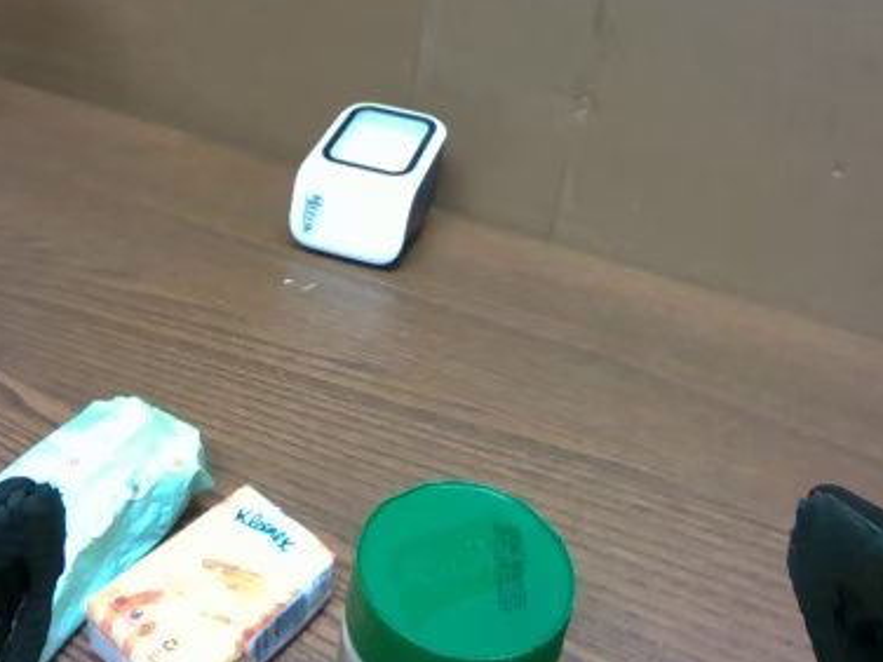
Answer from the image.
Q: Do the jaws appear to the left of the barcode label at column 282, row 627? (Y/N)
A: N.
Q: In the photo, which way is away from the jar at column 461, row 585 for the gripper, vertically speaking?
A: Up.
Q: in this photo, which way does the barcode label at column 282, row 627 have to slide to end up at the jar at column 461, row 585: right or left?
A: Right.
